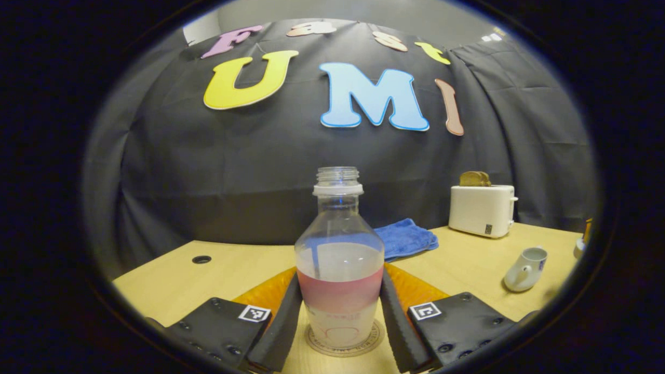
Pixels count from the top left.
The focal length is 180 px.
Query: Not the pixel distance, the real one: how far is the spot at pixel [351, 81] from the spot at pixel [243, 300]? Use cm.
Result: My estimate is 61.8 centimeters.
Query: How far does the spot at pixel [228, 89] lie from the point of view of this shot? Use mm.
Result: The depth is 429 millimeters.
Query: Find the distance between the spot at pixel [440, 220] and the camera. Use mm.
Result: 511 millimeters from the camera.
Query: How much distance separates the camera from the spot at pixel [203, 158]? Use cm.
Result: I'd say 43.0 centimeters.
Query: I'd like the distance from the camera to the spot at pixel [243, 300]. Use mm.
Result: 72 millimeters from the camera.
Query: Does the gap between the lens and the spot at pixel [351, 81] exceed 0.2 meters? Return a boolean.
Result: True
